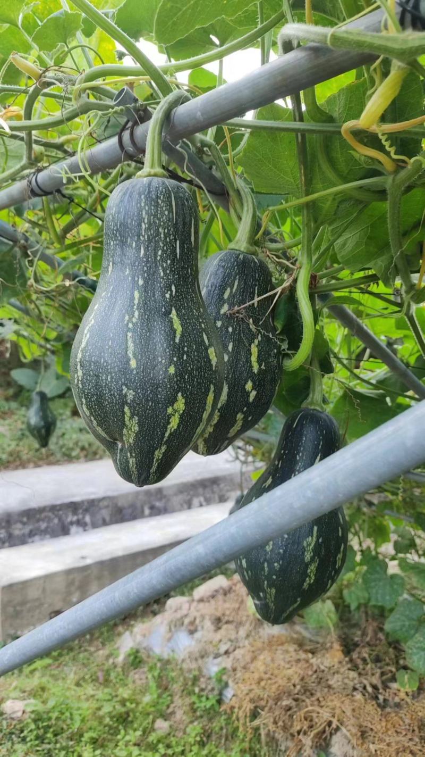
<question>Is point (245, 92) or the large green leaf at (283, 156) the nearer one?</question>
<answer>Point (245, 92)</answer>
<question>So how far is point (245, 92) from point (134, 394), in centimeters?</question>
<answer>24.7 cm</answer>
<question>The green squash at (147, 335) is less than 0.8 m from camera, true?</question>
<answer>Yes</answer>
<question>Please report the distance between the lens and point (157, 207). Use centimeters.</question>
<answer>68.4 cm</answer>
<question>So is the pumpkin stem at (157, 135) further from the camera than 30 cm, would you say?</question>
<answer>Yes</answer>
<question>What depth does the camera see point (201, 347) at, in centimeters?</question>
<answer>65.0 cm</answer>
